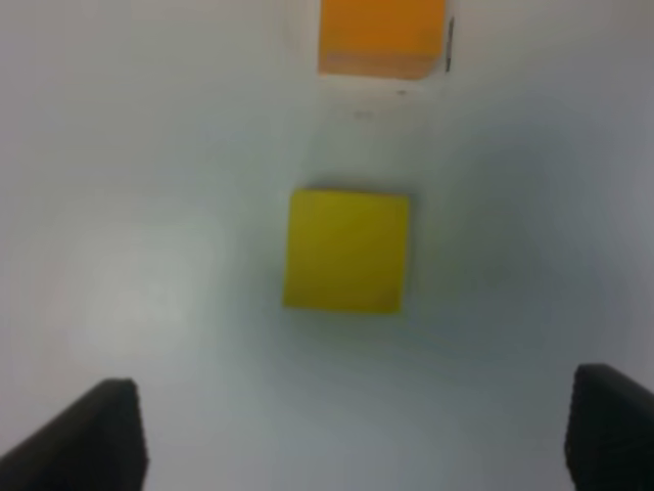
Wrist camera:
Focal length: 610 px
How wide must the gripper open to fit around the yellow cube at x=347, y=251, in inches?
About 1.6 in across.
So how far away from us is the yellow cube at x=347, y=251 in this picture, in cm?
That's 19.9 cm.
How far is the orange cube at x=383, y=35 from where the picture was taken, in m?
0.194 m from the camera.
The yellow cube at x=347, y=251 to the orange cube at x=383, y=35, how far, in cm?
Just about 6.9 cm.
